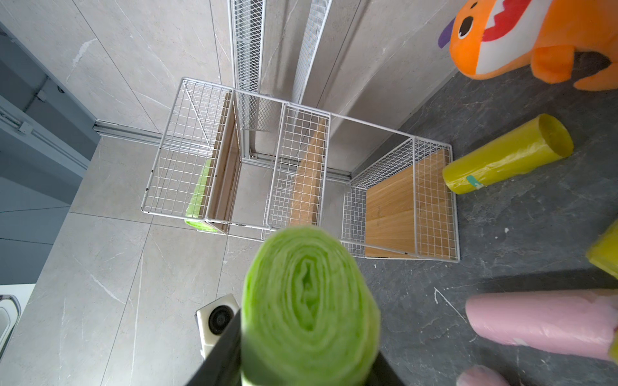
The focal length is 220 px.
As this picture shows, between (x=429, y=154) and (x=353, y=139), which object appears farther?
(x=353, y=139)

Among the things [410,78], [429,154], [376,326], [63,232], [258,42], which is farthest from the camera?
[63,232]

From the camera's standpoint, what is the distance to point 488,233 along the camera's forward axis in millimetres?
316

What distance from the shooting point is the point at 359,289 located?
71mm

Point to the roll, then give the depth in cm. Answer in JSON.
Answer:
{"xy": [308, 300], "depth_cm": 7.0}

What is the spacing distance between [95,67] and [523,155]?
86.5 centimetres

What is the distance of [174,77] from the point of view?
53.8 cm

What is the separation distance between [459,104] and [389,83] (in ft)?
0.491

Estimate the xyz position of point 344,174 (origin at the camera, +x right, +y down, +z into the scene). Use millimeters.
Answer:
(187, -72, 874)

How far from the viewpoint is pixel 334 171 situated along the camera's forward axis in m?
0.870

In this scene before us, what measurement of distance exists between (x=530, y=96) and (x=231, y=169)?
0.480m

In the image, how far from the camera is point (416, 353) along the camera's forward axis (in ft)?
1.341

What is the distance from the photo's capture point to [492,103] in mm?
341

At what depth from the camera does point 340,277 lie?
0.072 m

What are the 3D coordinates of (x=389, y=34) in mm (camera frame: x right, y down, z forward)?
(169, -274, 399)

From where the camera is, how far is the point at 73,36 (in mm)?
471

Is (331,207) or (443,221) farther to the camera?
(331,207)

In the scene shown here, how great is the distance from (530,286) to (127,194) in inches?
38.50
